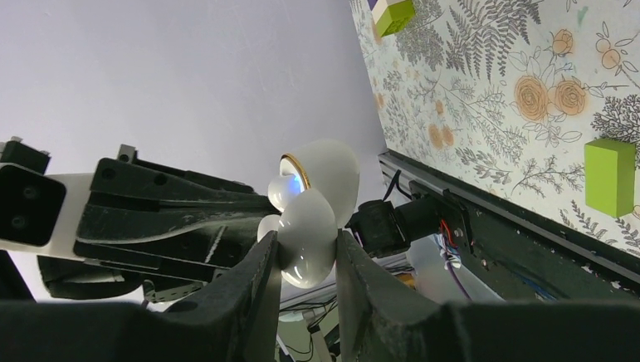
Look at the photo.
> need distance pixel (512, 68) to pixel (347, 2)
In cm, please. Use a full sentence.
The direct distance between pixel (512, 68) and pixel (347, 2) works out to 56.9 cm.
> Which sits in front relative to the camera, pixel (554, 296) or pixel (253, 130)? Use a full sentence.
Between pixel (554, 296) and pixel (253, 130), the one that comes first in depth is pixel (554, 296).
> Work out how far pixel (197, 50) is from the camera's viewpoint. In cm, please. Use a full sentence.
The camera's distance to pixel (197, 50) comes out to 77.2 cm.
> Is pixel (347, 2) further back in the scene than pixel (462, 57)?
Yes.
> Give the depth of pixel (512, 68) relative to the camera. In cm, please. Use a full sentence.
The camera is separated from pixel (512, 68) by 31.9 cm.
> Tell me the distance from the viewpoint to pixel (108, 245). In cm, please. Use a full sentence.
Seen from the camera, pixel (108, 245) lies at a depth of 20.9 cm.
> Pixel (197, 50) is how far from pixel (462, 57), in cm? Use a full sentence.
The real-world distance between pixel (462, 57) and pixel (197, 50) is approximately 58.7 cm.
